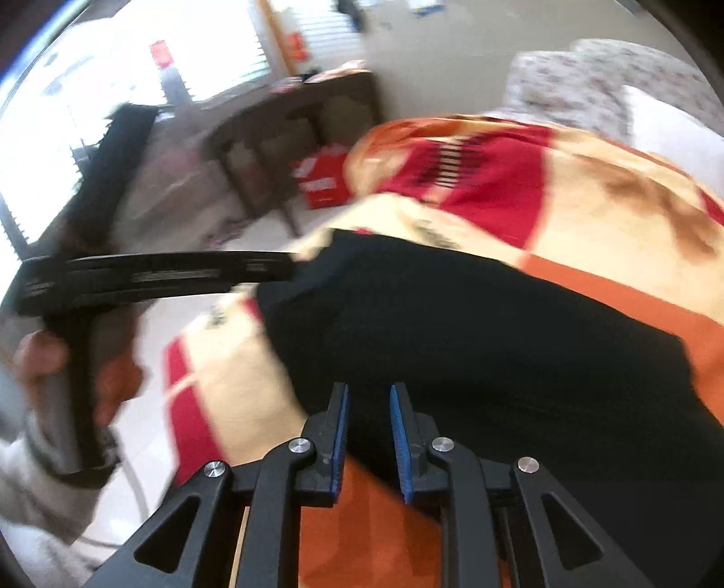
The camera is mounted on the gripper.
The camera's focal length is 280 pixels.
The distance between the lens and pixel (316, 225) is 60 in.
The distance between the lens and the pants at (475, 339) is 5 in.
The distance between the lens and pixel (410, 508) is 4 in.
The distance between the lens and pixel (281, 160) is 74 in.
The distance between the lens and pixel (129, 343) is 5 in.
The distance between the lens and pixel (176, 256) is 4 in.
